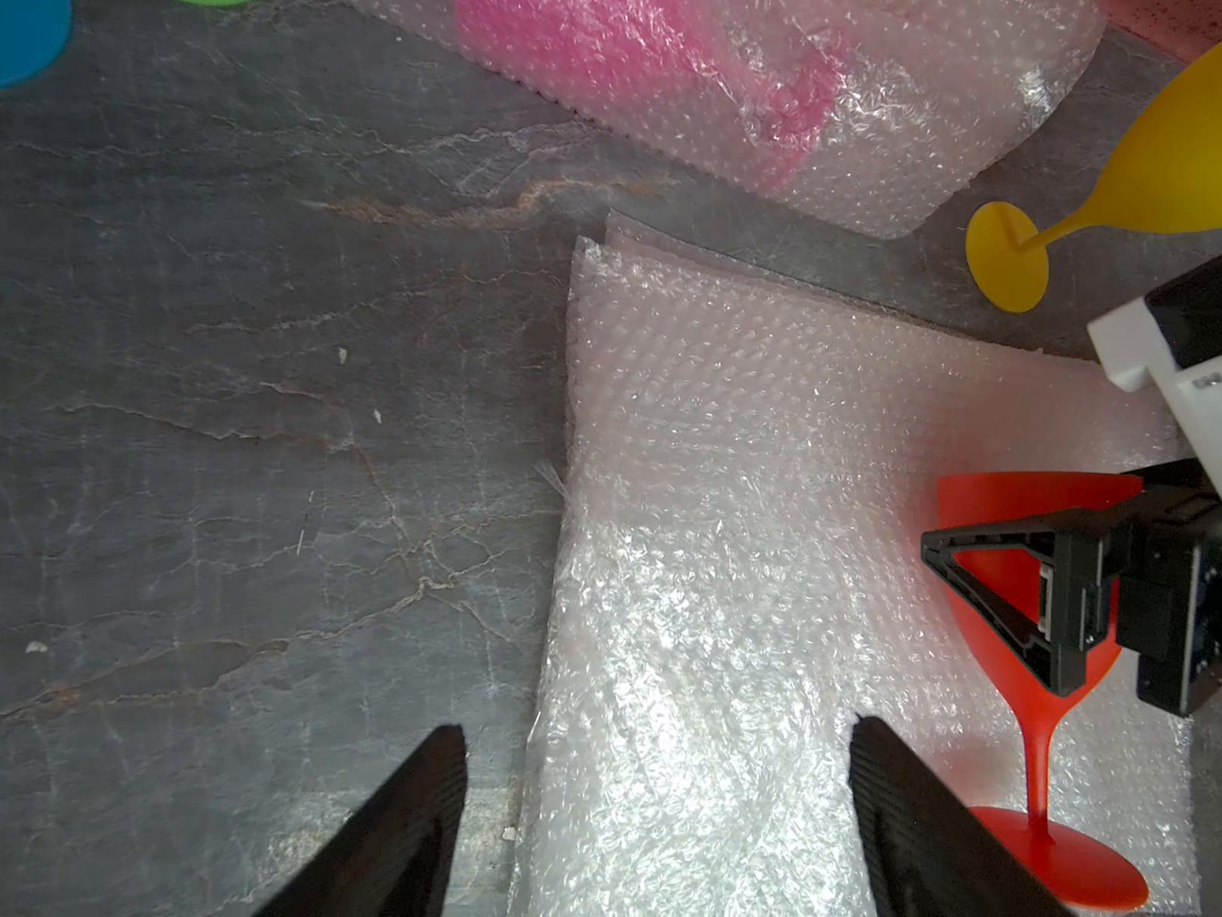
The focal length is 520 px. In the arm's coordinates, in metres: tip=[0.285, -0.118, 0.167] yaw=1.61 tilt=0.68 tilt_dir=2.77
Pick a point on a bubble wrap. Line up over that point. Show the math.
Bubble wrap: pixel (850, 106)
Where the gripper would land: (561, 625)
Error right in the picture: about 0.117 m
Error up in the picture: about 0.215 m
Picture right, in the arm's axes = (cos(yaw), sin(yaw)) = (cos(1.61), sin(1.61)) = (-0.039, 0.999)
Picture up, in the arm's axes = (-sin(yaw), cos(yaw)) = (-0.999, -0.039)
Move = error right * picture right + error up * picture up = 0.117 * (-0.039, 0.999) + 0.215 * (-0.999, -0.039) = (-0.219, 0.108) m
Target = tip + move = (0.285, -0.118) + (-0.219, 0.108) = (0.066, -0.010) m
Length of the move = sqrt((-0.219)^2 + 0.108^2) = 0.244 m
Lined up before the move (within 0.02 m)? 0.244 >= 0.02, so no
